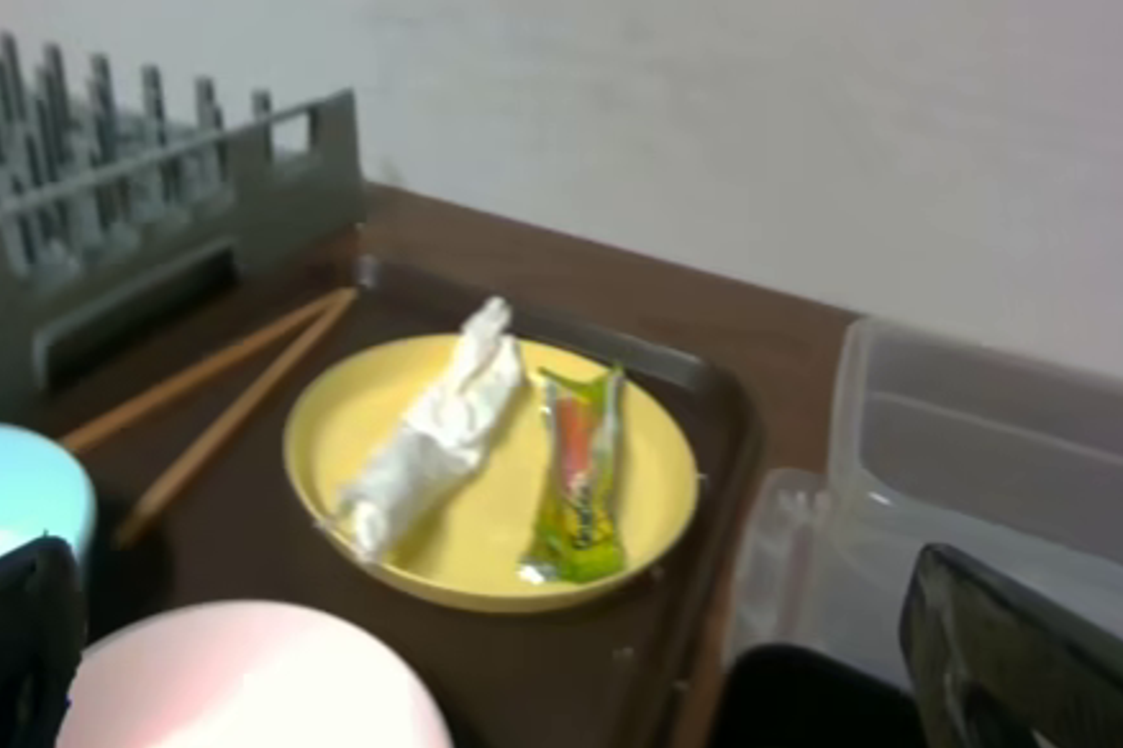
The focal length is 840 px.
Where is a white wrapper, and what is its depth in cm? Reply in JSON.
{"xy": [429, 457], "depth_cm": 36.6}
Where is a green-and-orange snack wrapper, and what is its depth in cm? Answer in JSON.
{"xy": [578, 554], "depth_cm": 33.5}
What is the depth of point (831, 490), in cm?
26.8
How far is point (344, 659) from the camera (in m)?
0.25
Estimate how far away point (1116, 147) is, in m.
0.48
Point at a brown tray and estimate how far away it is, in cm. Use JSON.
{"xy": [555, 685], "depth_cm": 29.4}
